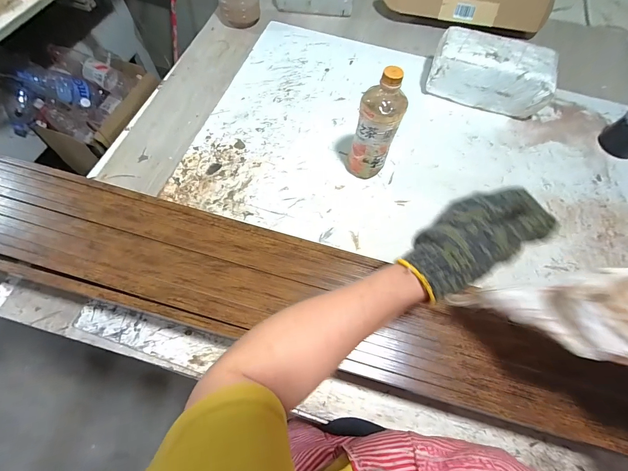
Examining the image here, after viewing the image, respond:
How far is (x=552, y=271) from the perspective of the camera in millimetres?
519

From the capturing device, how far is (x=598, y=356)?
25.2 cm

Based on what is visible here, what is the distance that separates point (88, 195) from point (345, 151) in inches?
17.81

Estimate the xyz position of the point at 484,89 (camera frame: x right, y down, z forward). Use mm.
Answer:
(373, -320, 649)

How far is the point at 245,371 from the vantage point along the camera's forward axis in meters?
0.239

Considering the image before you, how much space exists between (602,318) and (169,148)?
69.1 centimetres

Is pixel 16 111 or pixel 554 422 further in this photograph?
pixel 16 111

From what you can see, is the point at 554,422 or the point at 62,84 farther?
the point at 62,84

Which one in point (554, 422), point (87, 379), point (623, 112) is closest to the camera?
point (554, 422)

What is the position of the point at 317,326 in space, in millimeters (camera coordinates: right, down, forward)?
(3, 79, 256)

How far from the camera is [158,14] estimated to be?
1.430 m

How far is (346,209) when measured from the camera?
55.3cm

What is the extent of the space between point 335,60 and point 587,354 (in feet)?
2.456

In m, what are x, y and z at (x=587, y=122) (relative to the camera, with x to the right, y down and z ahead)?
(0.634, -0.263, 0.687)

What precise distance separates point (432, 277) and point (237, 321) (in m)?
0.240

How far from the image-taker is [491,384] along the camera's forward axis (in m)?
0.355

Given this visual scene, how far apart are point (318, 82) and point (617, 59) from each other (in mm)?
868

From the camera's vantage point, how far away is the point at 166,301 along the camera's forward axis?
1.241 feet

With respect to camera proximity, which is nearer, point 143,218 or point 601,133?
point 143,218

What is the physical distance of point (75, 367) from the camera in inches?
49.40

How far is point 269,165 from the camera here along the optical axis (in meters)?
0.593

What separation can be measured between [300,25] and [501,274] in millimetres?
779

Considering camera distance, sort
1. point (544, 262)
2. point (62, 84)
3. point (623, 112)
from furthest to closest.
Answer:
point (62, 84)
point (623, 112)
point (544, 262)
